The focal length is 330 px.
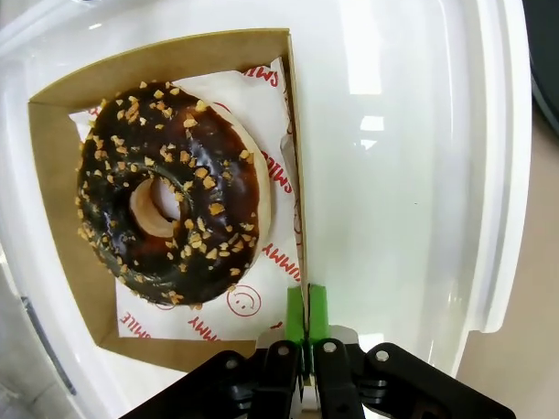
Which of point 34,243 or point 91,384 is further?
point 91,384

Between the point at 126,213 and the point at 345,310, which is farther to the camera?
the point at 345,310

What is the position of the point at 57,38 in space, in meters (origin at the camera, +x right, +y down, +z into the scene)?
(-0.119, -0.091, 0.132)

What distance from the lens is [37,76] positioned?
148 millimetres

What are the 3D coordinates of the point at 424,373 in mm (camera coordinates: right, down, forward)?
(43, 48, 83)

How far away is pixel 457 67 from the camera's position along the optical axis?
0.342ft

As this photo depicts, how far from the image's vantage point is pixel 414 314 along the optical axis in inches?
5.83

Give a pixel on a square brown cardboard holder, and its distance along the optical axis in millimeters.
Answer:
(45,197), 137 millimeters

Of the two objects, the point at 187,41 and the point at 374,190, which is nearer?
the point at 187,41

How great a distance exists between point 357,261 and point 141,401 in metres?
0.200

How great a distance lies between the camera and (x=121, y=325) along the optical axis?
6.81 inches

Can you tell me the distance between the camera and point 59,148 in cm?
14.0

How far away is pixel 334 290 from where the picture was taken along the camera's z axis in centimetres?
15.2

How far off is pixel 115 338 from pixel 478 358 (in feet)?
0.704

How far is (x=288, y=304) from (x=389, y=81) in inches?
3.89

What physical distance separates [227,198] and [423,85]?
0.088 m

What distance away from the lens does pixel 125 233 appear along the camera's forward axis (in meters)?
0.128

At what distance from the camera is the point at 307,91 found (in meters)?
0.127
